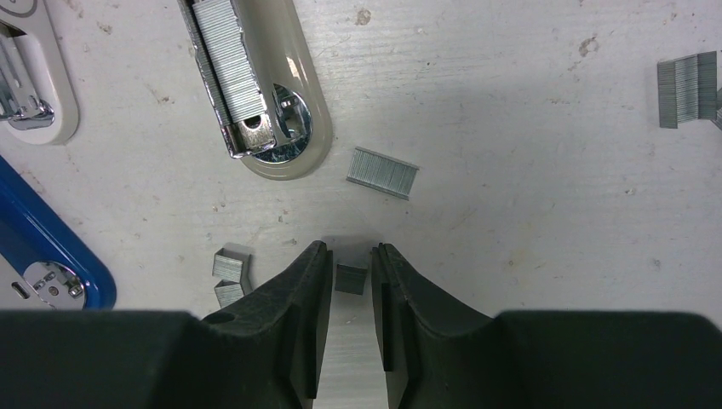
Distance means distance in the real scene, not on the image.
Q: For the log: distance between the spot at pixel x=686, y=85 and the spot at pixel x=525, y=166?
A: It comes to 6 centimeters.
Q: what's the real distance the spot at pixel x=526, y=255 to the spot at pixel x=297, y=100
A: It's about 11 centimeters.
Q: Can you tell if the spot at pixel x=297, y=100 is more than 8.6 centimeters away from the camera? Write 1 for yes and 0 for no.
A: 1
